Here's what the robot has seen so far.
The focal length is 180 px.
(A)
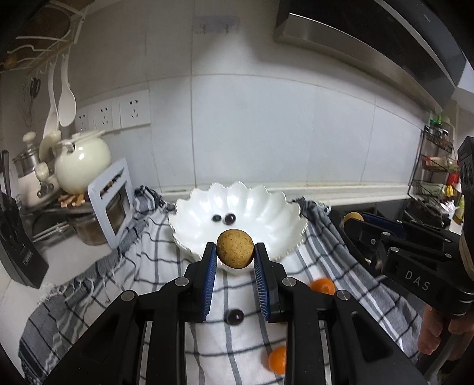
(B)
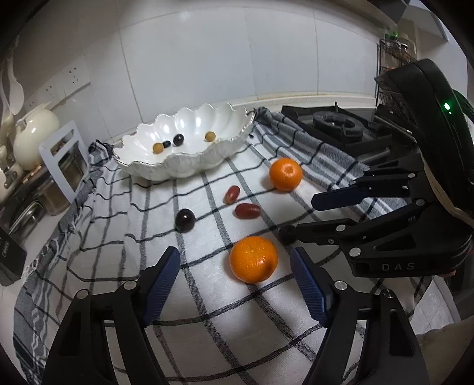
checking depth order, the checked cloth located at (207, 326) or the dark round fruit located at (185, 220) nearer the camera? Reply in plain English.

When the checked cloth located at (207, 326) and the dark round fruit located at (185, 220) are compared by distance to the camera, the closer is the checked cloth.

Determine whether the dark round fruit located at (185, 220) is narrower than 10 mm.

Nope

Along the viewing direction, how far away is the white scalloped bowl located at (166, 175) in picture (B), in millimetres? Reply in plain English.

Looking through the camera, the white scalloped bowl located at (166, 175) in picture (B) is about 261 mm away.

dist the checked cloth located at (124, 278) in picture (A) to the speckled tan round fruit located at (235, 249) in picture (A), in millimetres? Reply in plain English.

Taking depth into account, the checked cloth located at (124, 278) in picture (A) and the speckled tan round fruit located at (235, 249) in picture (A) are 295 mm apart.

